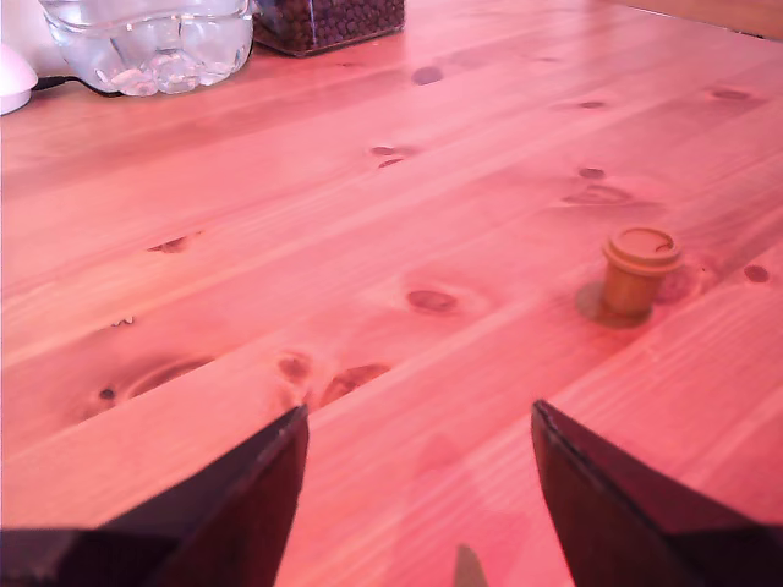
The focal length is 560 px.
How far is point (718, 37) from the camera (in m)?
0.522
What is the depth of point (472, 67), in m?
0.480
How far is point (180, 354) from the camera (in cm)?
22.6
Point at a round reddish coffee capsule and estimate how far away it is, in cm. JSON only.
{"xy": [642, 253], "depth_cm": 21.7}
